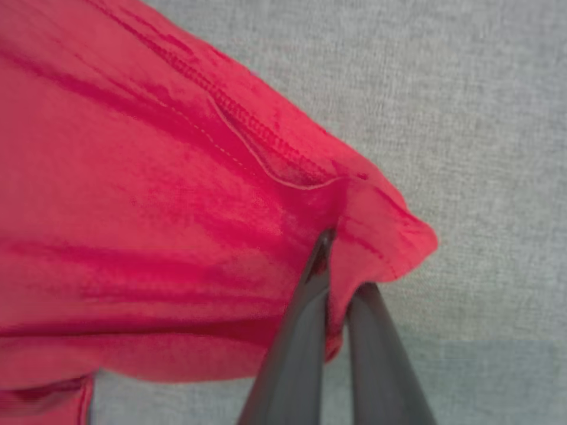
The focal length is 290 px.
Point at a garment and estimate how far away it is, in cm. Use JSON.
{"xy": [151, 185], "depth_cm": 10.5}
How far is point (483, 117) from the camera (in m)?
0.10
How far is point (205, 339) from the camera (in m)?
0.11
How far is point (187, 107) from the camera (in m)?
0.10
